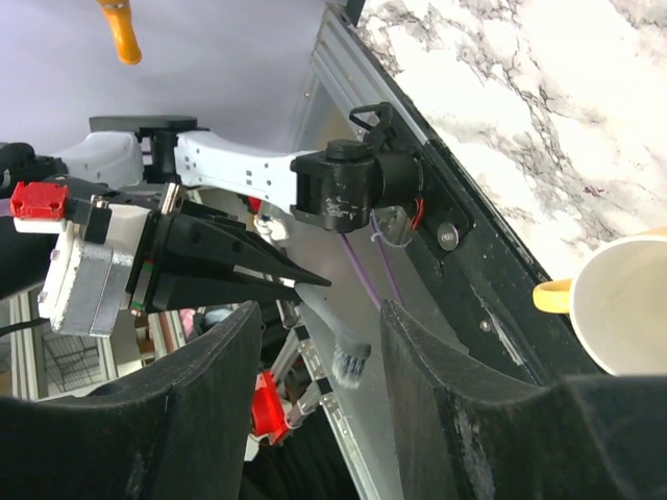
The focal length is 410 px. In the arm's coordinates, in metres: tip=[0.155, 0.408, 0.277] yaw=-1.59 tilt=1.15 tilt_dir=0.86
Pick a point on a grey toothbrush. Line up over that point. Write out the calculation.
Grey toothbrush: pixel (350, 351)
Spot straight below the gripper: (662, 229)
Offset right in the picture ≈ 0.017 m (as if seen from straight overhead; perspective puts the point's pixel left of the landing spot)
Offset up in the picture ≈ -0.012 m
Picture right, in the arm's axes = (cos(yaw), sin(yaw)) = (cos(-1.59), sin(-1.59)) = (-0.019, -1.000)
Picture up, in the arm's axes = (-sin(yaw), cos(yaw)) = (1.000, -0.019)
Move = offset right · picture right + offset up · picture up = 0.017 · (-0.019, -1.000) + (-0.012) · (1.000, -0.019) = (-0.012, -0.017) m
Goal = tip + move = (0.155, 0.408) + (-0.012, -0.017) = (0.143, 0.391) m
Length of the move = √((-0.012)² + (-0.017)²) = 0.021 m
Lined up to begin with (within 0.02 m)? 0.021 ≥ 0.02, so no
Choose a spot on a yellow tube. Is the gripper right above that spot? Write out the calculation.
Yellow tube: pixel (117, 20)
Spot straight below the gripper: (662, 229)
Offset right in the picture ≈ -0.298 m
Offset up in the picture ≈ 0.167 m
Picture right, in the arm's axes = (cos(yaw), sin(yaw)) = (cos(-1.59), sin(-1.59)) = (-0.019, -1.000)
Picture up, in the arm's axes = (-sin(yaw), cos(yaw)) = (1.000, -0.019)
Move = offset right · picture right + offset up · picture up = -0.298 · (-0.019, -1.000) + 0.167 · (1.000, -0.019) = (0.173, 0.295) m
Goal = tip + move = (0.155, 0.408) + (0.173, 0.295) = (0.328, 0.703) m
Length of the move = √(0.173² + 0.295²) = 0.342 m
Lined up (within 0.02 m)? 0.342 ≥ 0.02, so no
